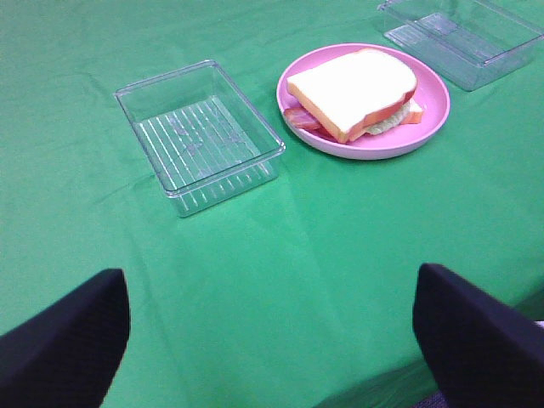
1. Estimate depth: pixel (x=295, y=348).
351 mm
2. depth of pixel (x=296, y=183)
467 mm
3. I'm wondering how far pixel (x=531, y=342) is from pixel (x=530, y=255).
385 mm
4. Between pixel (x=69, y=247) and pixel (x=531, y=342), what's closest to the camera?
pixel (x=531, y=342)
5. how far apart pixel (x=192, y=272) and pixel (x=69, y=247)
129 mm
